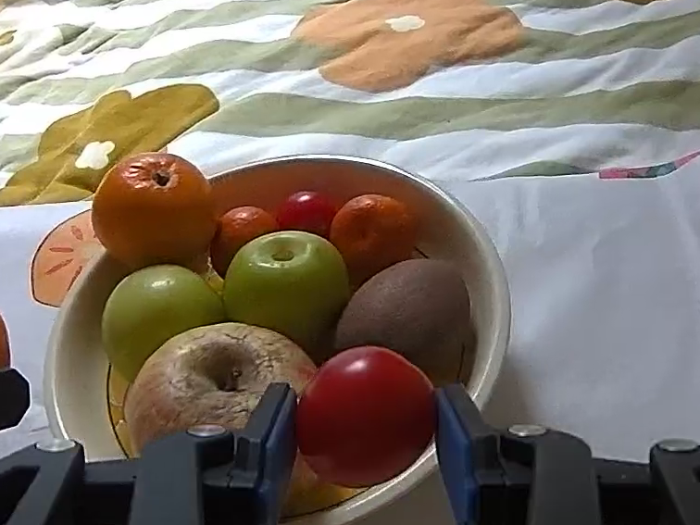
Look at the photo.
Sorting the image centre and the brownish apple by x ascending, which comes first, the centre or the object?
the object

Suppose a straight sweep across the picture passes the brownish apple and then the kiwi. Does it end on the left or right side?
right

